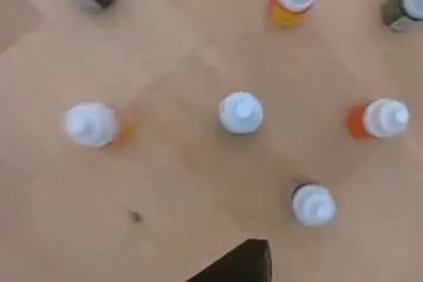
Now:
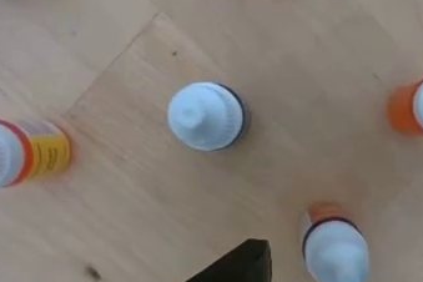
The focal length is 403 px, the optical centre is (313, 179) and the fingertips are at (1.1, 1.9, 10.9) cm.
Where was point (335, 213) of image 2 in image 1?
[311, 183]
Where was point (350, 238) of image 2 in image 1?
[323, 193]
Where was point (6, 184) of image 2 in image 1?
[105, 144]
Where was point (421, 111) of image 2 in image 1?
[367, 120]
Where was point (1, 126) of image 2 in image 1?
[108, 107]
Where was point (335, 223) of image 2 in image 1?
[314, 185]
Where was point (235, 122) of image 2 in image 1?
[258, 117]
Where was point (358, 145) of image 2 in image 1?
[326, 141]
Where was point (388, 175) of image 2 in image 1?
[344, 162]
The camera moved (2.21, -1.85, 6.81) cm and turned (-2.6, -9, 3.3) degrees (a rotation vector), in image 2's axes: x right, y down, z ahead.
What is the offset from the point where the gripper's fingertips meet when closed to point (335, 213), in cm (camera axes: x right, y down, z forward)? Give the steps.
In image 1: (311, 183)
Lens distortion: small
Without the rotation = (311, 183) rotated by (2.6, 9, -3.3) degrees = (374, 163)
Shift in y = 163 - 213 = -50 px
Pixels from centre = 163 - 179 = -16 px
Depth = (focal length × move down - pixels from centre × move ahead) / shift = (403 × (-1.85) - (-16) × 6.81) / (-50) = (-745.55 - (-108.96)) / (-50) = -636.59 / (-50) = 12.7 cm
Right of the camera = (x - centre x) × depth / focal length = (335 - 313) × 12.7 / 403 = 0.7 cm
Down from the camera = (y - centre y) × depth / focal length = (213 - 179) × 12.7 / 403 = 1.1 cm
Offset = (right, down, depth) - fingertips = (0.7, 1.1, 12.7) - (1.1, 1.9, 10.9) = (-0.4, -0.8, 1.8) cm
Would the fingertips close on that exact spot? no
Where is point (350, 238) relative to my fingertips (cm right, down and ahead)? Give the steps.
In image 1: (323, 193)
Lens distortion: small
Without the rotation = (323, 193) rotated by (2.6, 9, -3.3) degrees = (387, 172)
Shift in y = 172 - 238 = -66 px
Pixels from centre = 172 - 179 = -7 px
Depth = (focal length × move down - pixels from centre × move ahead) / shift = (403 × (-1.85) - (-7) × 6.81) / (-66) = (-745.55 - (-47.67)) / (-66) = -697.88 / (-66) = 10.6 cm
Right of the camera = (x - centre x) × depth / focal length = (350 - 313) × 10.6 / 403 = 1.0 cm
Down from the camera = (y - centre y) × depth / focal length = (238 - 179) × 10.6 / 403 = 1.6 cm
Offset = (right, down, depth) - fingertips = (1.0, 1.6, 10.6) - (1.1, 1.9, 10.9) = (-0.1, -0.3, -0.3) cm
Would the fingertips close on that exact spot? yes
